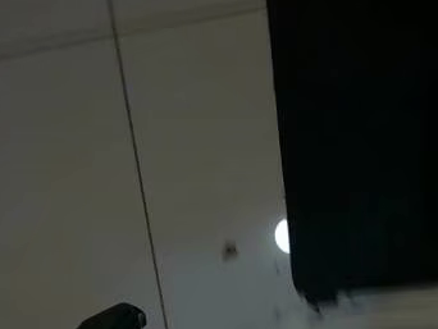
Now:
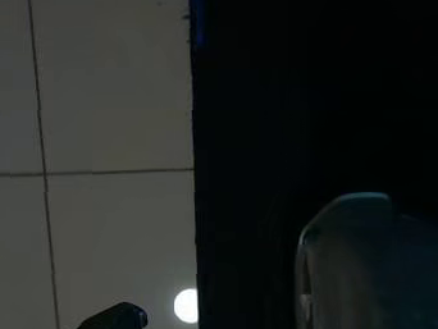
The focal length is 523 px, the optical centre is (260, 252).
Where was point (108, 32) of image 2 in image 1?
out of view
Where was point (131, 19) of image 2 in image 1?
out of view
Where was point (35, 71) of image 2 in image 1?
out of view
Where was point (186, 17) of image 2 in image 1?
out of view
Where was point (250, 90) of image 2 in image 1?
out of view
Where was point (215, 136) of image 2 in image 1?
out of view
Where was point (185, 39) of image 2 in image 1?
out of view
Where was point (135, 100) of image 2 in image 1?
out of view
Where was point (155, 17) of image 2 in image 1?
out of view
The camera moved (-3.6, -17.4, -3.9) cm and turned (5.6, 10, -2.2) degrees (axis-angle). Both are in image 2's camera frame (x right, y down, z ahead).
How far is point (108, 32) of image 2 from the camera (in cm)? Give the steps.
Same point in image 1: out of view, so can't triangulate
Depth by eye ≈ 55.6 cm
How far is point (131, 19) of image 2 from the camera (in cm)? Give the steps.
Same point in image 1: out of view, so can't triangulate
Depth by eye ≈ 55.4 cm
